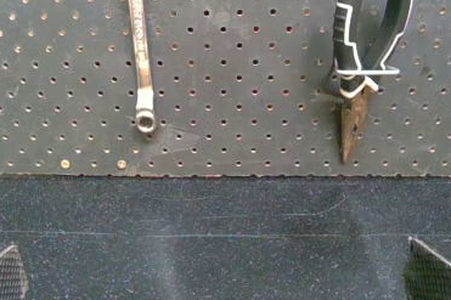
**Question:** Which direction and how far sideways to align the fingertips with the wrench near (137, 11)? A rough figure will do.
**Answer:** To line the gripper up with the wrench near (137, 11), it needs to move 67 millimetres left.

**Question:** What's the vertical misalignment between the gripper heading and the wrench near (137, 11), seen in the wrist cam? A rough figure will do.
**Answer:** To line the gripper up with the wrench near (137, 11) in its own frame, it must move 13 millimetres up.

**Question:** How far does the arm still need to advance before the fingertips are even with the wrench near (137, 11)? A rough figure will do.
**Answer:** Along the tool axis, the wrench near (137, 11) sits beyond the tool tip by 236 millimetres.

